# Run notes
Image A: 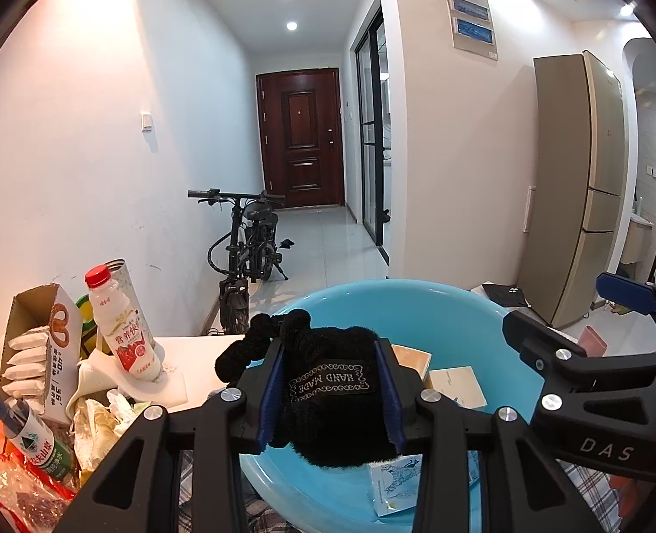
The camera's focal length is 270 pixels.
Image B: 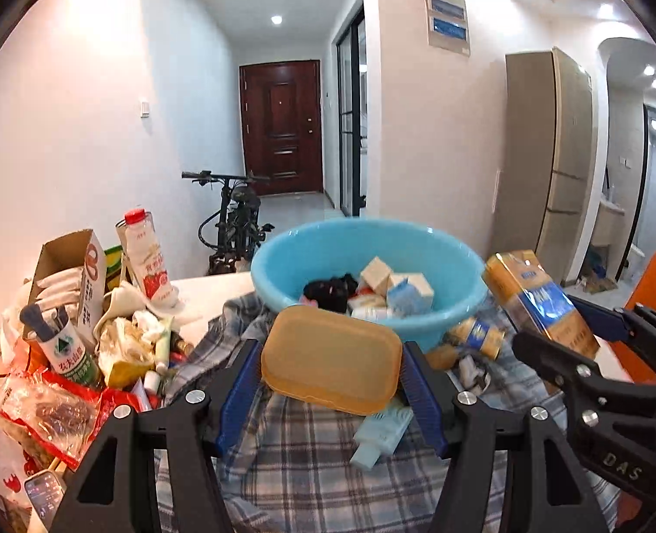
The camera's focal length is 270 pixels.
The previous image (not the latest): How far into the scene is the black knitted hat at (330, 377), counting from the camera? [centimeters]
9.4 cm

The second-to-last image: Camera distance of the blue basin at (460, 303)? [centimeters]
29.4 cm

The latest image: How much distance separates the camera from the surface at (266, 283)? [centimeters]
27.6 cm

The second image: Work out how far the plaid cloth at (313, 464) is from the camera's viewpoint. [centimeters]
21.0 cm

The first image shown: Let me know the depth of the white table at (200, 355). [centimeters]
38.7 cm

